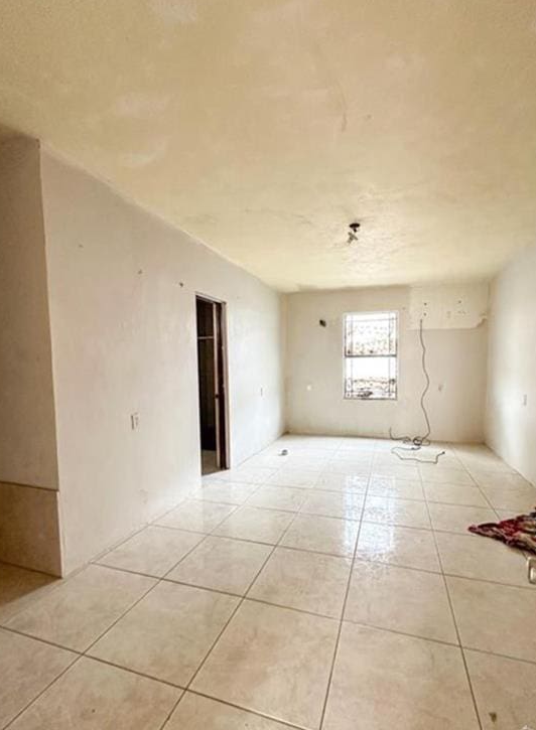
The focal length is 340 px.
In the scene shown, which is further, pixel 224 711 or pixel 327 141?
pixel 327 141

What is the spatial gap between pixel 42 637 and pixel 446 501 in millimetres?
3140

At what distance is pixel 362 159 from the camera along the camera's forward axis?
2.08m

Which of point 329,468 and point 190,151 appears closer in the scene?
point 190,151

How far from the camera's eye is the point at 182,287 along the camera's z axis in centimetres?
334

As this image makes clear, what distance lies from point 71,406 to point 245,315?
9.36ft

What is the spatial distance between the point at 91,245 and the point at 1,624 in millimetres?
2204

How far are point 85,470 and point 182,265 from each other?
1994 mm

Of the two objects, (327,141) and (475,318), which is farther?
(475,318)

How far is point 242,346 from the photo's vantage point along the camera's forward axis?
460cm

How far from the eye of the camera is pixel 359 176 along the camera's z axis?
2.28 metres

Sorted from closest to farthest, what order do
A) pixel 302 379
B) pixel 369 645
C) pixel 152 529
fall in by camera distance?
1. pixel 369 645
2. pixel 152 529
3. pixel 302 379

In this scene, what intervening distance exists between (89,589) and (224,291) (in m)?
3.06

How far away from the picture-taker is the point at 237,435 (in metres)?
4.47

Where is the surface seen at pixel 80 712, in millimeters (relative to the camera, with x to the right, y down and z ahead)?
(-715, 1321, 1341)

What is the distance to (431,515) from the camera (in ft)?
9.68

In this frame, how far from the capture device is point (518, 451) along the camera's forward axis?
3.96 m

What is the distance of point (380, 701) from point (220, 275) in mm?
3694

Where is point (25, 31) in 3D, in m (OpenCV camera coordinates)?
(-0.90, -1.24, 1.26)

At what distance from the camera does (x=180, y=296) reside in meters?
3.31

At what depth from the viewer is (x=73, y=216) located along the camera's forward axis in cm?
218

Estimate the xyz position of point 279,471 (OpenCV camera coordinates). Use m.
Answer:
(0.14, 1.28, 4.18)

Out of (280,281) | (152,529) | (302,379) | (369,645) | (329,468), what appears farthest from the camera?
(302,379)
